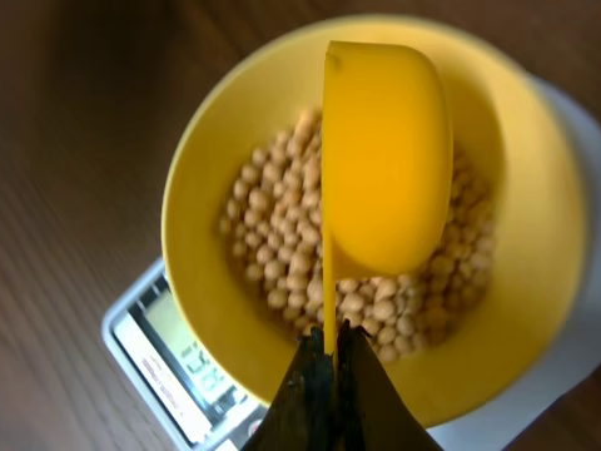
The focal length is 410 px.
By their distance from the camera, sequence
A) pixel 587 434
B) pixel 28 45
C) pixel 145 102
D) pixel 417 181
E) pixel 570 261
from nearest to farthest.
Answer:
pixel 417 181 → pixel 570 261 → pixel 587 434 → pixel 145 102 → pixel 28 45

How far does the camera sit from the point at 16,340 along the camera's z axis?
22.1 centimetres

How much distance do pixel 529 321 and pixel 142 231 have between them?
18.3 centimetres

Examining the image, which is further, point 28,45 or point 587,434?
point 28,45

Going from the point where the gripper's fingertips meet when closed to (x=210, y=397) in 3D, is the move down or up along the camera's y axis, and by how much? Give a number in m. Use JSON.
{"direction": "down", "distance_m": 0.040}

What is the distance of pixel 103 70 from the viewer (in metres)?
0.240

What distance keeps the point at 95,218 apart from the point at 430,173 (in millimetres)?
193

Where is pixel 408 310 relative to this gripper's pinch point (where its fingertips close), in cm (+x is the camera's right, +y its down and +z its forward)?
(3.2, -0.6, 4.1)

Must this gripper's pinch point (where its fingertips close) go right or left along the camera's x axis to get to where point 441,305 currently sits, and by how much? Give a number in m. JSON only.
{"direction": "right", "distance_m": 0.043}

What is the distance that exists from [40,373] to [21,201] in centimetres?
9.5

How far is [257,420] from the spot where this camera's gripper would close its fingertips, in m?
0.094

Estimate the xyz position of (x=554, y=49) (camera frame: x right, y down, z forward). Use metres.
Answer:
(0.126, -0.088, 0.194)

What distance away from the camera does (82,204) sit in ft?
0.746

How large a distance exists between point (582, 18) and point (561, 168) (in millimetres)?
136

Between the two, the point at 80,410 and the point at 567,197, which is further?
the point at 80,410

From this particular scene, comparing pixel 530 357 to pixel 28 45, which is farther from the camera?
pixel 28 45

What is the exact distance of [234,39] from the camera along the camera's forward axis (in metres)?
0.228

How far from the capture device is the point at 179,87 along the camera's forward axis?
229mm

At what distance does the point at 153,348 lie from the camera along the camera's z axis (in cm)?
18.8

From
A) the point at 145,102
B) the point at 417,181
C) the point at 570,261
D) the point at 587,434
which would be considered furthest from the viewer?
the point at 145,102

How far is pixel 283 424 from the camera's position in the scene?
0.064m

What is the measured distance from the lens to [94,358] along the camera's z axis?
21.1 cm

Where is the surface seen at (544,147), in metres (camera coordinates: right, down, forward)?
(0.072, -0.023, 0.115)

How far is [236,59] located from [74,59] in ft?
0.329

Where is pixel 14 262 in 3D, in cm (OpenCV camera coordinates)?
(-15.6, 2.0, 22.9)

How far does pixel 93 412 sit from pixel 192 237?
13.2cm

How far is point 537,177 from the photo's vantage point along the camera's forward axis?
11.9 cm
